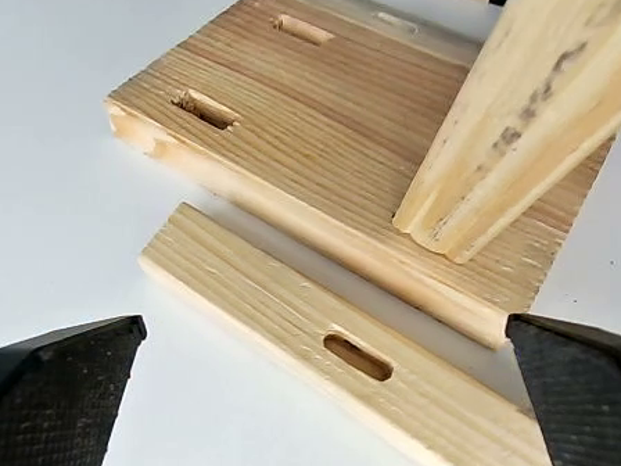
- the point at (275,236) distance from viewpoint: 0.230 meters
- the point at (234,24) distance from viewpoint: 0.304 meters
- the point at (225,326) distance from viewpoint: 0.192 meters
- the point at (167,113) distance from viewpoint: 0.248 meters
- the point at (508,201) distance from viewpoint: 0.162 meters
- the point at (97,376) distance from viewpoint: 0.077 meters
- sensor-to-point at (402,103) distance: 0.263 meters
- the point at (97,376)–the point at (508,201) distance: 0.148 meters
